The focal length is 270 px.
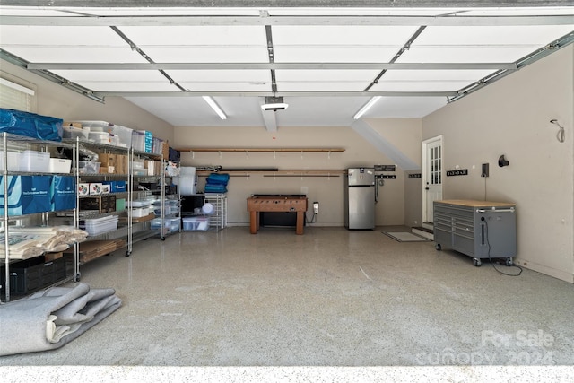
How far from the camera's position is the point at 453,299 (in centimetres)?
263

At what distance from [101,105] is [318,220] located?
528 centimetres

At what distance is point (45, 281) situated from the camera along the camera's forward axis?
2.79 m

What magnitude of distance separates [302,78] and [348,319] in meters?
2.93

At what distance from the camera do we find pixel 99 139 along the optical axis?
3.55m

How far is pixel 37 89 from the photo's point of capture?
11.0 ft

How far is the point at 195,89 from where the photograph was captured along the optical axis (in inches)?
161

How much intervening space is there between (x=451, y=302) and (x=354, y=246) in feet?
7.96

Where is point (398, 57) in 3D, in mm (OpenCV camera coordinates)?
(1231, -1473, 2988)

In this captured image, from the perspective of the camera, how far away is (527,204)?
11.8 ft

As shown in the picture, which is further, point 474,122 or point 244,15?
point 474,122

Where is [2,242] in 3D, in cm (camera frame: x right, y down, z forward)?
(-271, 49, 258)

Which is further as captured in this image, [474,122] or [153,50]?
[474,122]

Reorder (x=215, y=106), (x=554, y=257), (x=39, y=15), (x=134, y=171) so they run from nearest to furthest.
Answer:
(x=39, y=15)
(x=554, y=257)
(x=134, y=171)
(x=215, y=106)

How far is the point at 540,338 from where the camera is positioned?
1.94m

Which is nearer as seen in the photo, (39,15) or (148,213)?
(39,15)

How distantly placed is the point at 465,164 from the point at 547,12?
3.04 m

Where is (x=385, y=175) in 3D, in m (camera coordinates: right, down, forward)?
(2.62, -0.43, 7.25)

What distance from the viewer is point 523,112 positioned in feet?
11.9

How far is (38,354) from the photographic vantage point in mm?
1785

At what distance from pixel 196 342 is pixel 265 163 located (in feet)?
18.5

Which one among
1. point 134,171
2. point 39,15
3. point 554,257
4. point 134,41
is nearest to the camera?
point 39,15

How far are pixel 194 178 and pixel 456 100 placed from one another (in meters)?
5.86
